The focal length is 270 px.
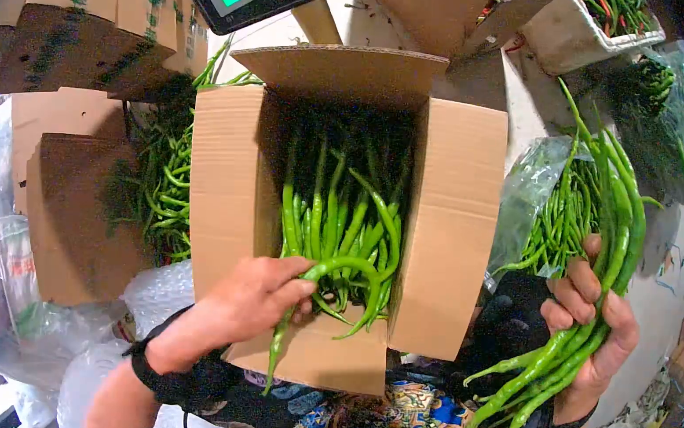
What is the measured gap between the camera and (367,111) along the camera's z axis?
13.79 inches

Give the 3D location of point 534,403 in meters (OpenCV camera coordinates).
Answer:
(0.164, 0.147, 0.136)

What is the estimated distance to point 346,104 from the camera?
35.4 centimetres

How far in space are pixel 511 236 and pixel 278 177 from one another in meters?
0.417

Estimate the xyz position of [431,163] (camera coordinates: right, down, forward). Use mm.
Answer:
(89, -51, 255)

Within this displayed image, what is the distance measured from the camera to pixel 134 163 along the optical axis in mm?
489

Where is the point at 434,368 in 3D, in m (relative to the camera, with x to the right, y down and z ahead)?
(0.153, 0.242, 0.363)

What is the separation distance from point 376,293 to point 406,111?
245mm

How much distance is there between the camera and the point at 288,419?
0.314 meters

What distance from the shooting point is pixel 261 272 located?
0.725 feet

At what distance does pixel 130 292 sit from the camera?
470 mm

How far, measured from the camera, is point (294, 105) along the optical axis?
1.160ft

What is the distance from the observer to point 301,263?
258 millimetres

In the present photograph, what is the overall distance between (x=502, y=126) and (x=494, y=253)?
0.954 ft

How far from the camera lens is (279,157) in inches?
13.50
